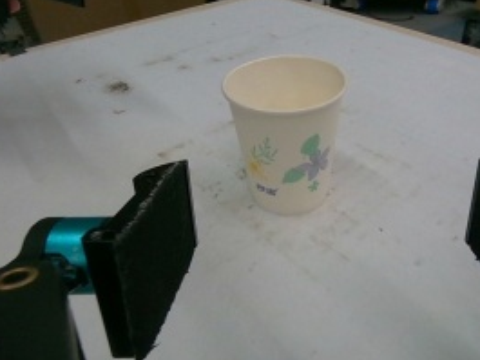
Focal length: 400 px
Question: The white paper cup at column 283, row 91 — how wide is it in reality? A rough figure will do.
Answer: I'd put it at 55mm.

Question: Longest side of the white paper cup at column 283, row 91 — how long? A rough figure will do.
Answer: 99mm or so.

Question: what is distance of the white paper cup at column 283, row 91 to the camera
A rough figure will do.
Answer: That's 252mm.

